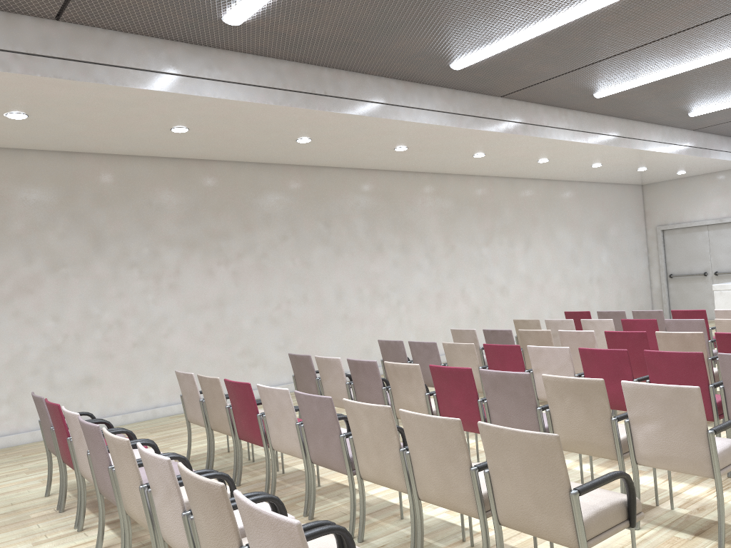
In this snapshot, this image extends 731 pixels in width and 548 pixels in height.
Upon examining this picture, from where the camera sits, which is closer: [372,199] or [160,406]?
[160,406]

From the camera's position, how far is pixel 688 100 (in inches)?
387

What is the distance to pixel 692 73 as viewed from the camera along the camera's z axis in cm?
842

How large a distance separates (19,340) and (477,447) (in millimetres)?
5537

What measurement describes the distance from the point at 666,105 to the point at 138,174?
8.07 meters

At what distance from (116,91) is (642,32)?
5402mm

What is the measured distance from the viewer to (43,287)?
7692 mm

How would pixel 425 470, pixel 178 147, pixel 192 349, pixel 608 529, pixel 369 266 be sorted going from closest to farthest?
pixel 608 529, pixel 425 470, pixel 178 147, pixel 192 349, pixel 369 266

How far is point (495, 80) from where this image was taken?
8.02m

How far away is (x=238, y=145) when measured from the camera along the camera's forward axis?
8332 mm

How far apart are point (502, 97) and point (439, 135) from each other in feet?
3.51

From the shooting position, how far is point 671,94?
370 inches

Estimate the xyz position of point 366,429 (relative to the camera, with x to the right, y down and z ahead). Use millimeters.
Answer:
(6, 896, 3669)

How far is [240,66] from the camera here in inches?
252

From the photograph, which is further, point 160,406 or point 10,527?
point 160,406

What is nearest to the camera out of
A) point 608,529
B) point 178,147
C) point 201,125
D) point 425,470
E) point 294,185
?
point 608,529

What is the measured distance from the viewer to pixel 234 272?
9227 millimetres

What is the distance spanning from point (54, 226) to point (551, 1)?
619 centimetres

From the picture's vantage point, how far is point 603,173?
531 inches

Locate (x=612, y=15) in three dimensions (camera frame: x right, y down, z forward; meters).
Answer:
(2.43, -2.55, 6.21)

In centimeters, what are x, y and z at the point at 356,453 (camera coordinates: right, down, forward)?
(-5, 109, 385)

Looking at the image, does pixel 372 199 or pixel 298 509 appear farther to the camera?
pixel 372 199

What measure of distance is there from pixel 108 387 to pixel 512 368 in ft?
16.9
